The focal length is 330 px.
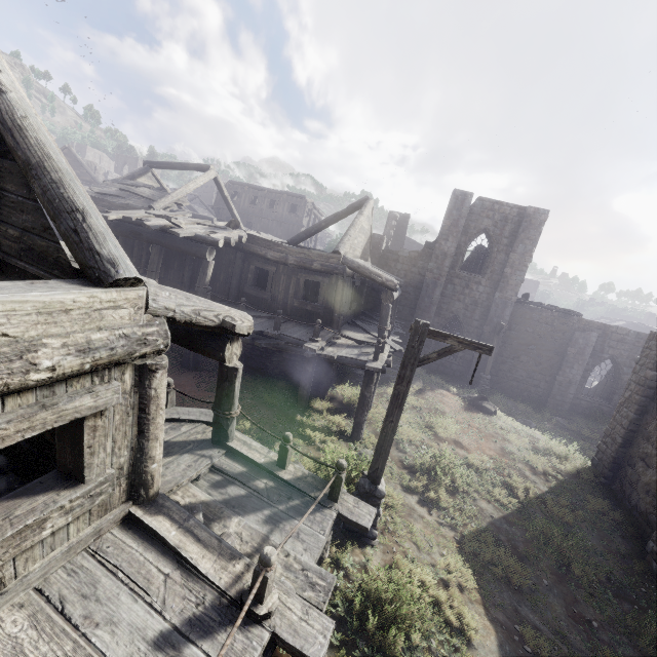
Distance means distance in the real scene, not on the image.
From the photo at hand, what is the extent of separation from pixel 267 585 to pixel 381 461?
144 inches

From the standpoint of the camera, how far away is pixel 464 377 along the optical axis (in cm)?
2302

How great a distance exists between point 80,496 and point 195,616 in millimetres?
1790

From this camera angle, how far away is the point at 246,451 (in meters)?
6.38

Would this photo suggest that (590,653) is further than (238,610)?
Yes

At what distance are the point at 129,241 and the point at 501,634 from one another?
1871 cm

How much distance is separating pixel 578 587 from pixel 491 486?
3.03 meters

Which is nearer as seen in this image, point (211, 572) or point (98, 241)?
point (98, 241)

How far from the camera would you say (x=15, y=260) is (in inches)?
151

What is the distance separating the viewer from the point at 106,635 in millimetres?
3166

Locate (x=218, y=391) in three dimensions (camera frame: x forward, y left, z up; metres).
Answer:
(6.06, 2.04, -1.16)

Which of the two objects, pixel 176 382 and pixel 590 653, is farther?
pixel 176 382

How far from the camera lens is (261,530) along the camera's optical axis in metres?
5.03

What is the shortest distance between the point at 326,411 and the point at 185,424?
683 cm

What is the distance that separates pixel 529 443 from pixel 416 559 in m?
9.82

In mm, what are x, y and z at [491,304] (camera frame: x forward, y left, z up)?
(22203, -10997, 1631)

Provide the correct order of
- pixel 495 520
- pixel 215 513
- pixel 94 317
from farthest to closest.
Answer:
pixel 495 520 > pixel 215 513 > pixel 94 317

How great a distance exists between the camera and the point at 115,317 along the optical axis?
334 centimetres

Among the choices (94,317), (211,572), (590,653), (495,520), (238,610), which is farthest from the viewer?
(495,520)

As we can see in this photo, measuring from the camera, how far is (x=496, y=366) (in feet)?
74.6

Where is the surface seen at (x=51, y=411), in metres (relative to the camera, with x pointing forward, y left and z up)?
(2.91, 2.45, -0.73)

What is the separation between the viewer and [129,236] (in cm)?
1305

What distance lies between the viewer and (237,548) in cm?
461
